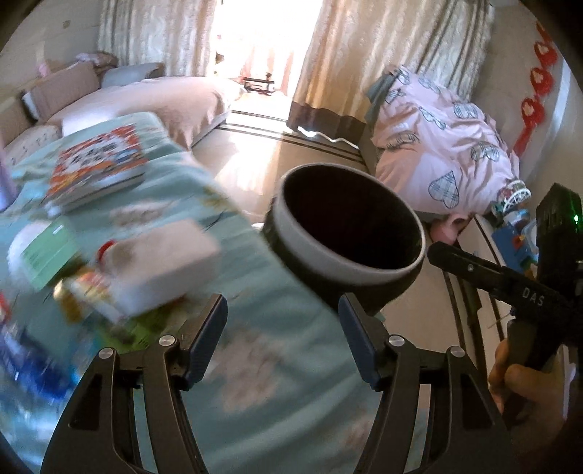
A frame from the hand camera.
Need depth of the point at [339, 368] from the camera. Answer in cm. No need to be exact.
15
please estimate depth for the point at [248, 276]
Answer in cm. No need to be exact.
20
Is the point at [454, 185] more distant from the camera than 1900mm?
Nope.
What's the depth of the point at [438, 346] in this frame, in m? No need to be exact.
0.66
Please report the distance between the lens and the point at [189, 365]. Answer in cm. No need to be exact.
7
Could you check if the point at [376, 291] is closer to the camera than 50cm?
Yep.
